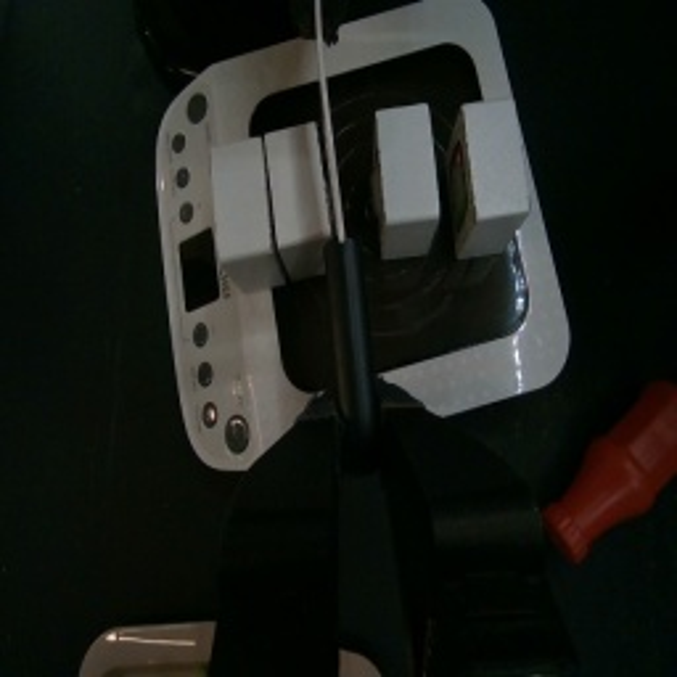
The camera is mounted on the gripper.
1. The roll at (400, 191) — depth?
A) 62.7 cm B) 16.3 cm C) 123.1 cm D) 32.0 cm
B) 16.3 cm
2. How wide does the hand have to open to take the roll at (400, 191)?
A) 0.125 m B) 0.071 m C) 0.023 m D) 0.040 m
C) 0.023 m
